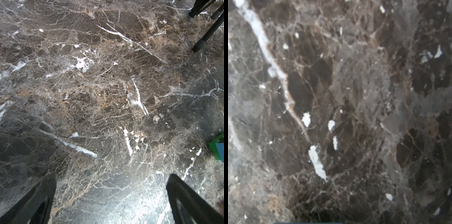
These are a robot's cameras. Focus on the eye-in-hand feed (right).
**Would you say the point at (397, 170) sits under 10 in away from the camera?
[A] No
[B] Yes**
[B]

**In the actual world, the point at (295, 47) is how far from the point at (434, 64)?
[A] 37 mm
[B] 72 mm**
[B]

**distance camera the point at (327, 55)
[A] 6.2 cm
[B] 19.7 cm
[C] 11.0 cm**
[C]

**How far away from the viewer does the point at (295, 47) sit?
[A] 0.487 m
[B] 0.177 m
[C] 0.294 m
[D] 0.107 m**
[D]

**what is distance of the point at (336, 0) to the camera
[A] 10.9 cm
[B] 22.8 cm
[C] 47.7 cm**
[A]

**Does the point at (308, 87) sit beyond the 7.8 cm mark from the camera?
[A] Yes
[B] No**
[A]

